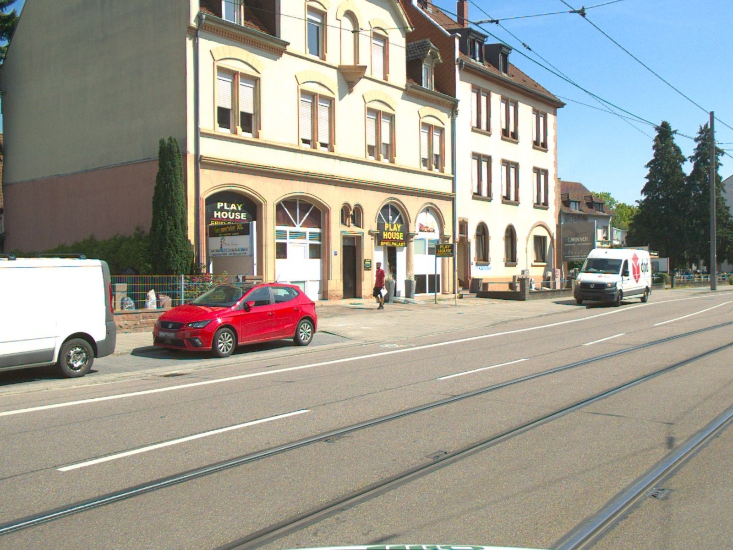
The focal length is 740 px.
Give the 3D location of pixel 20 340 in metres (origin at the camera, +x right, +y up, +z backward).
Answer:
(-5.49, -0.99, -11.92)

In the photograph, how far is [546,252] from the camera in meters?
44.9

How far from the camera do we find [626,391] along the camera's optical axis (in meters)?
9.82

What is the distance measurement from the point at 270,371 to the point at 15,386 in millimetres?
4207

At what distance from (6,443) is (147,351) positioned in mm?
8772

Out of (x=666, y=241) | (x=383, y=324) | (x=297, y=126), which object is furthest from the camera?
(x=666, y=241)

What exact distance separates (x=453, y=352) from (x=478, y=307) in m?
15.7

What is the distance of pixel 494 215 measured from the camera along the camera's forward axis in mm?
39734

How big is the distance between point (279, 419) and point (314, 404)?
1.05 meters

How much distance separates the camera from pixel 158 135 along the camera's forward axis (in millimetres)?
24855

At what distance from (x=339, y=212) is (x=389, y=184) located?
363 cm

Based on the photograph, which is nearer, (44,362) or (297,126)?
(44,362)

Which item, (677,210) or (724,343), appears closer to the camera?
(724,343)

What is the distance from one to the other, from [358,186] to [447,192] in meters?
7.09

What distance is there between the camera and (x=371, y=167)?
31.4 meters

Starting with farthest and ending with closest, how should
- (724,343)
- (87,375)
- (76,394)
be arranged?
(724,343) → (87,375) → (76,394)

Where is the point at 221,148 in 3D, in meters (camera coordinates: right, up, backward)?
(-4.91, 4.07, -25.11)

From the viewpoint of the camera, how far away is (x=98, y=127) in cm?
2719

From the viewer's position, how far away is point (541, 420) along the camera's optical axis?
311 inches

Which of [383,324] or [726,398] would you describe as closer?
[726,398]

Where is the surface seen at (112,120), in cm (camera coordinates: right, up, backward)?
(-908, 526, -2663)

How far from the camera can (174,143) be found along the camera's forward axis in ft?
77.6

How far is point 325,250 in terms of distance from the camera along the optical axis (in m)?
29.3
